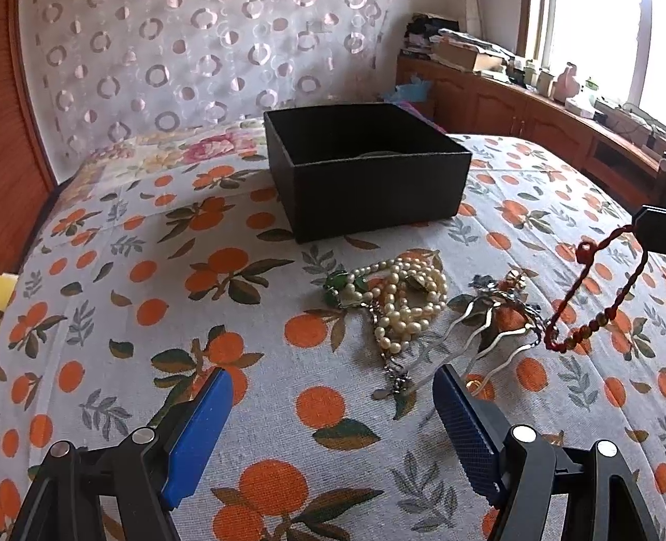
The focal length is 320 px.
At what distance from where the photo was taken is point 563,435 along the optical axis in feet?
0.36

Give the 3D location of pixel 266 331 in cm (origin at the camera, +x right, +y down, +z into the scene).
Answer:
(-3.4, 3.1, 15.9)

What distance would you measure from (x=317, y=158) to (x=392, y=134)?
7.6 cm

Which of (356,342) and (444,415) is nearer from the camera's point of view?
(444,415)

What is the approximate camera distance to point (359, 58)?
1794 mm

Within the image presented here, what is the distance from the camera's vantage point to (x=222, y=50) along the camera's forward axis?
58.97 inches

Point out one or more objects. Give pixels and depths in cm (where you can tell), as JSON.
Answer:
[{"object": "orange-print bedspread", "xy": [128, 298], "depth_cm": 17.3}, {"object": "silver hair comb", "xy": [481, 325], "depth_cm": 16.2}, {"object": "black box", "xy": [366, 169], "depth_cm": 18.2}, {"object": "red beaded bracelet", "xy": [594, 293]}]

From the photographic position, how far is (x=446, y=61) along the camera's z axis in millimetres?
1531

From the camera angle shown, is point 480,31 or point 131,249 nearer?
point 131,249

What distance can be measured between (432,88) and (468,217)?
189.3 cm

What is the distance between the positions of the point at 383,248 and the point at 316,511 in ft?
0.52

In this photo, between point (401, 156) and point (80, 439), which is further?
point (401, 156)

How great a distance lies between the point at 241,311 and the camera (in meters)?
0.17

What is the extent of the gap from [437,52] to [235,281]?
2075 millimetres

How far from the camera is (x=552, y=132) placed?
1062 millimetres

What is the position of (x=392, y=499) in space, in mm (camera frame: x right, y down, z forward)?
(24, 89, 100)

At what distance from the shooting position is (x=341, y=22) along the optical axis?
158.8 cm

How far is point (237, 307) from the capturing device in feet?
0.56
